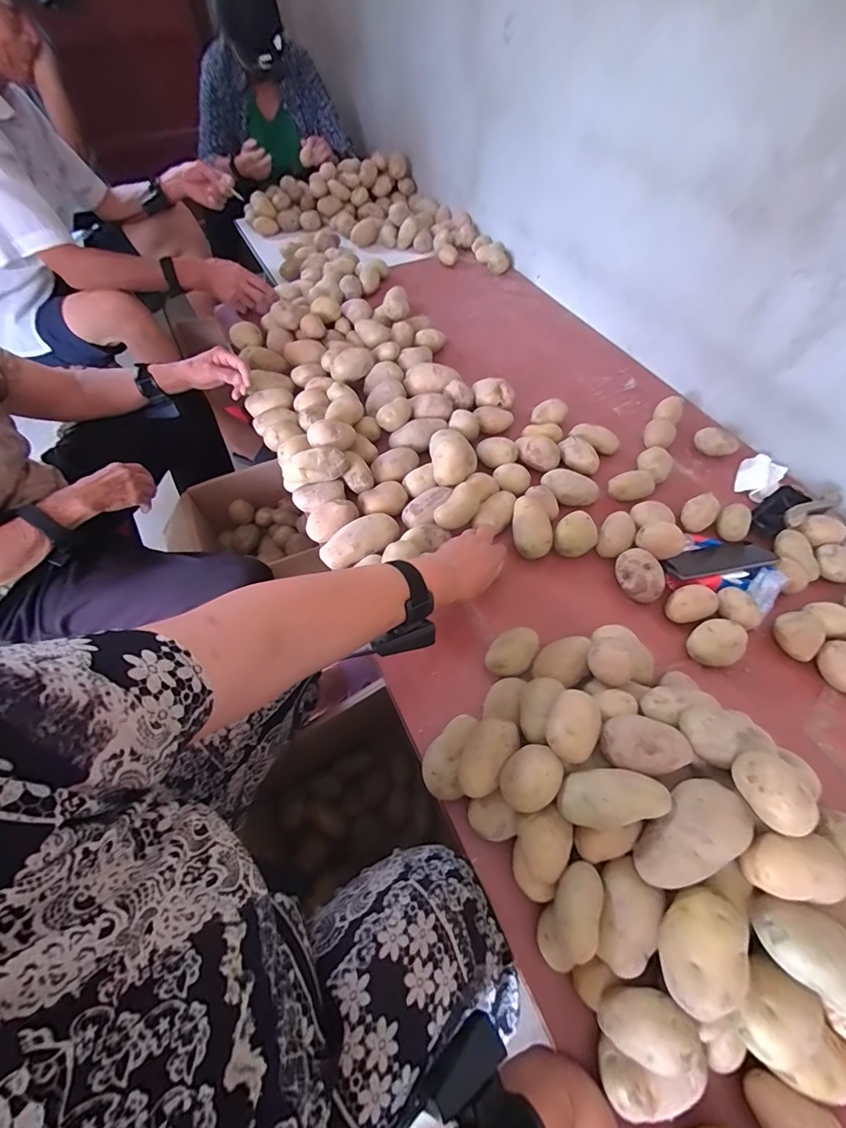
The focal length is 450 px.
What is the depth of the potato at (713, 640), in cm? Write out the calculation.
Opposite edges: (685, 643), (748, 643)
Physical size ≈ 8.0 cm
Size in the image = 748 - 685 = 63 px
Depth = focal length * physical size / size in the image = 450 * 8.0 / 63 = 57.1 cm
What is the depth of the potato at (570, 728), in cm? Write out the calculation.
Opposite edges: (573, 689), (573, 766)
Physical size ≈ 7.8 cm
Size in the image = 766 - 689 = 77 px
Depth = focal length * physical size / size in the image = 450 * 7.8 / 77 = 45.6 cm
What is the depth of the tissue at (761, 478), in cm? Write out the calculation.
Opposite edges: (770, 457), (749, 498)
Physical size ≈ 7.8 cm
Size in the image = sqrt((770 - 749)^2 + (498 - 457)^2) = 46 px
Depth = focal length * physical size / size in the image = 450 * 7.8 / 46 = 76.3 cm
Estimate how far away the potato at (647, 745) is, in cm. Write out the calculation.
Opposite edges: (601, 733), (694, 759)
Physical size ≈ 9.5 cm
Size in the image = sqrt((694 - 601)^2 + (759 - 733)^2) = 97 px
Depth = focal length * physical size / size in the image = 450 * 9.5 / 97 = 44.1 cm
